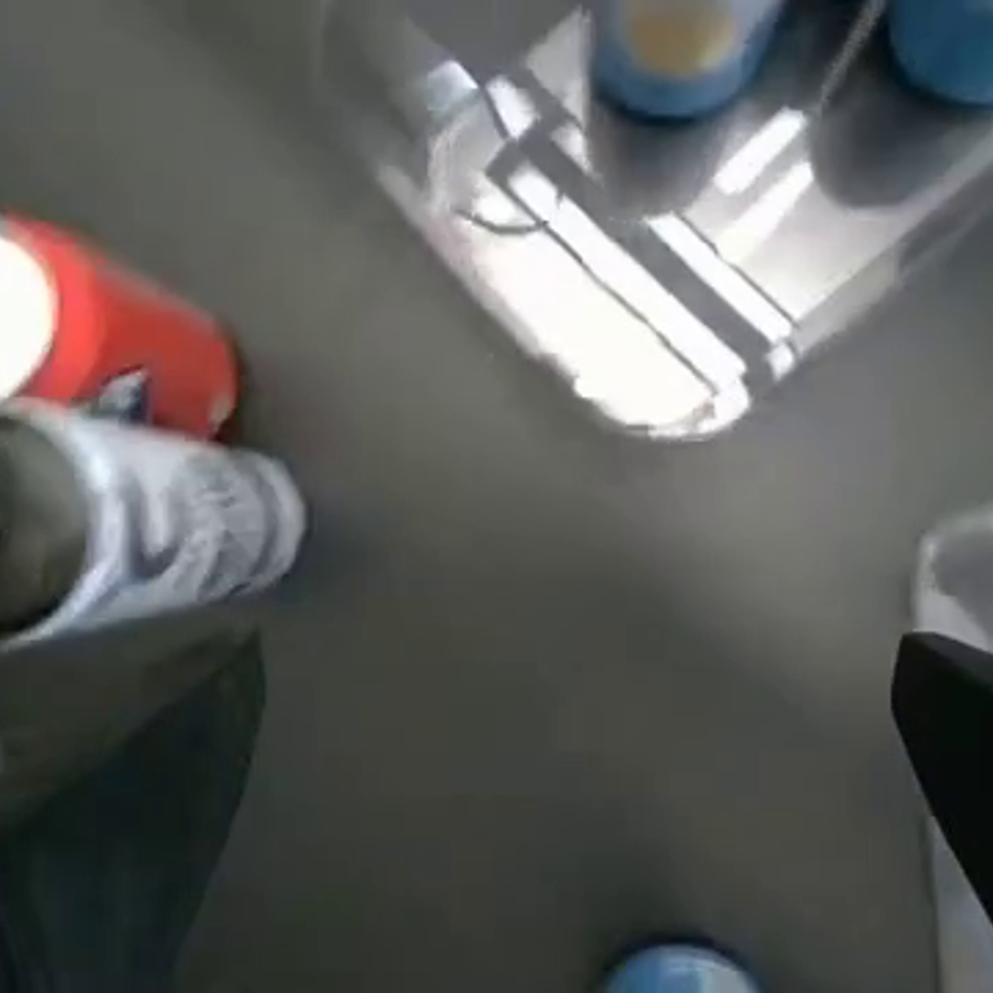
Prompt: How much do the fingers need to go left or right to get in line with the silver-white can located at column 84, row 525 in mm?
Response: Roughly 104 mm left.

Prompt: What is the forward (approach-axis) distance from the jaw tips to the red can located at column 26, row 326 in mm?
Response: Around 141 mm forward.

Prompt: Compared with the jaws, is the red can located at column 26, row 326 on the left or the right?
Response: Easy: left.

